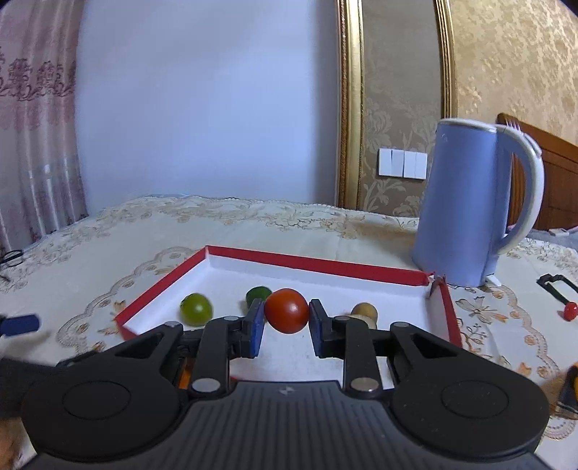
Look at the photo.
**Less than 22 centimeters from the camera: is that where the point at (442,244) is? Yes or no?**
no

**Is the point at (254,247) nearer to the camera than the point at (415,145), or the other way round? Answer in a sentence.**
The point at (254,247) is closer to the camera.

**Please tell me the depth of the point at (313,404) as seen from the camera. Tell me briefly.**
5.1 centimeters.

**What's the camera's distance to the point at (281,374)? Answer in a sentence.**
It's about 21.7 centimeters away.

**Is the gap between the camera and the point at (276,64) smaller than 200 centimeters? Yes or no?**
yes

